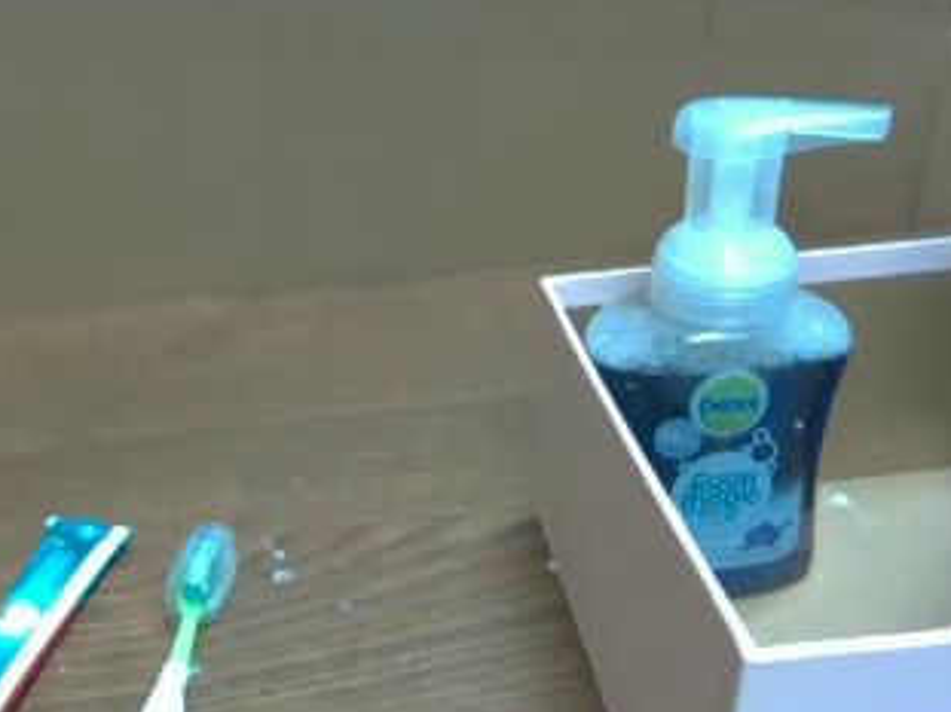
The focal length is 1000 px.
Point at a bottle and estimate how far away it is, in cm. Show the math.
Position in the image: (720, 352)
Opposite edges: (601, 313), (845, 359)
Apparent size = sqrt((845 - 601)^2 + (359 - 313)^2) = 248 px
Physical size ≈ 7.6 cm
Distance = focal length * physical size / apparent size = 1000 * 7.6 / 248 = 30.6 cm
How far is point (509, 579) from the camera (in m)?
0.367
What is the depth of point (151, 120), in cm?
56.1
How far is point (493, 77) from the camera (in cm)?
56.2
